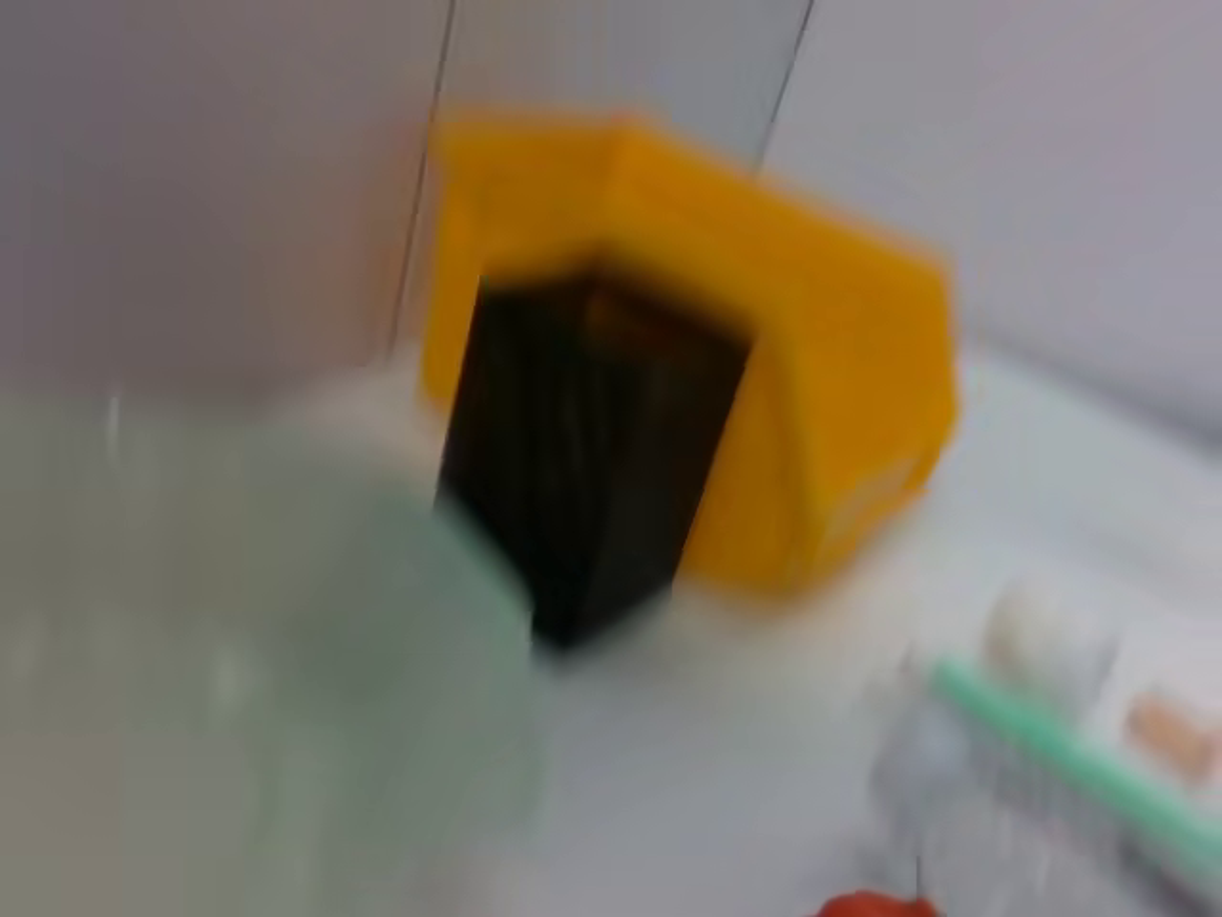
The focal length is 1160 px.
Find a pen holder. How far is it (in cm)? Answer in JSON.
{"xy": [583, 461], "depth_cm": 38.0}
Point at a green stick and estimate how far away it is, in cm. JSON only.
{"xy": [1089, 767], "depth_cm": 41.7}
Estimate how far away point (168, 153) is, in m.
0.41
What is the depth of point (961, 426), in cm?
68.7
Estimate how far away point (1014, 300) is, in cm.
81.9
